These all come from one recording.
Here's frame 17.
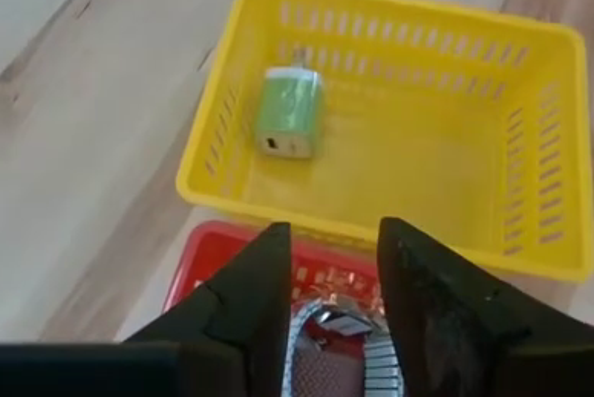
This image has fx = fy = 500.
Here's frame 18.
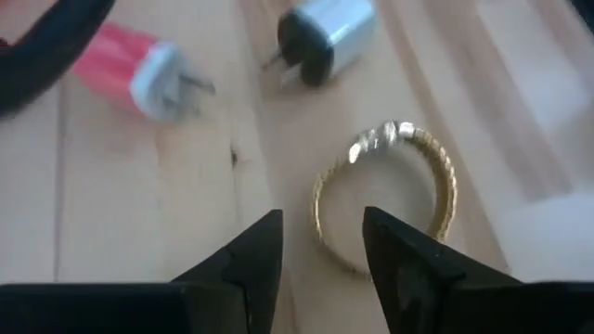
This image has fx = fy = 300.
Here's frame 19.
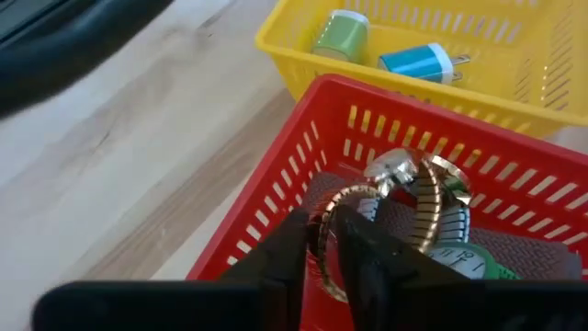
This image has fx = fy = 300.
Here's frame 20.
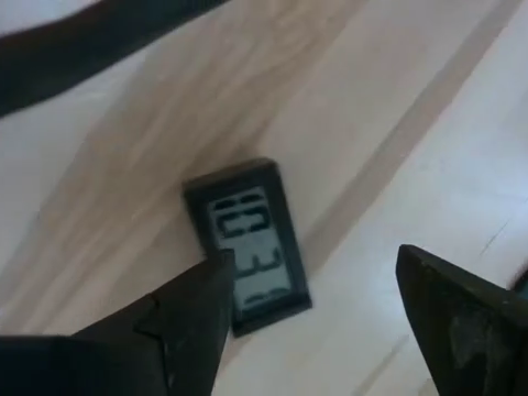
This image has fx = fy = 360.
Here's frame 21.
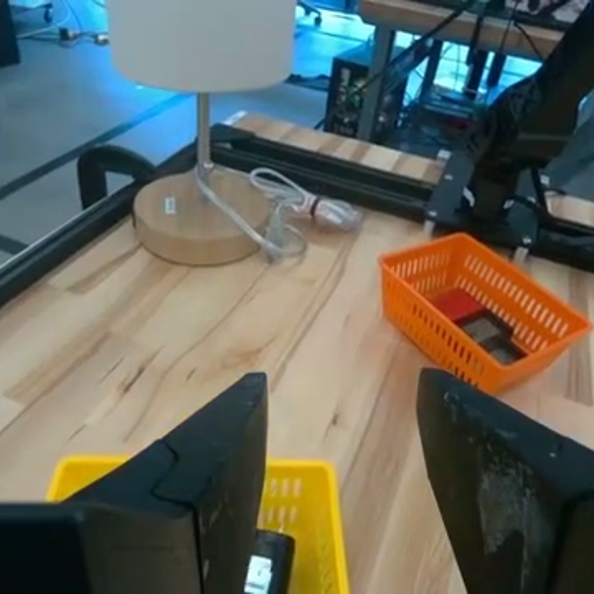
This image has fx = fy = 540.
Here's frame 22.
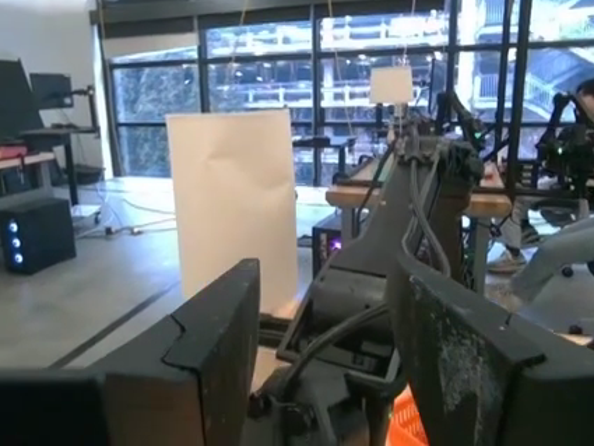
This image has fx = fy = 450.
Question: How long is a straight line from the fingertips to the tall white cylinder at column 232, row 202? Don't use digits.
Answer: forty-three centimetres

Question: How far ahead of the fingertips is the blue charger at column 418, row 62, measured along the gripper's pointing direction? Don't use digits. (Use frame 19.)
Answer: eight centimetres

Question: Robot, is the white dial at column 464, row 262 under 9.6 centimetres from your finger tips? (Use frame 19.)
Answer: yes

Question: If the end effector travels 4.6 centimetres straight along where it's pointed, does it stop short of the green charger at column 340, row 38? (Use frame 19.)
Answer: yes

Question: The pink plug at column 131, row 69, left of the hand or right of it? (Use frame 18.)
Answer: left

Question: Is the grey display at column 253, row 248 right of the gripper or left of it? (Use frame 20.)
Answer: left

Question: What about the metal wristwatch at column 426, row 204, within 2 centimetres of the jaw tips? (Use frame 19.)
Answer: no

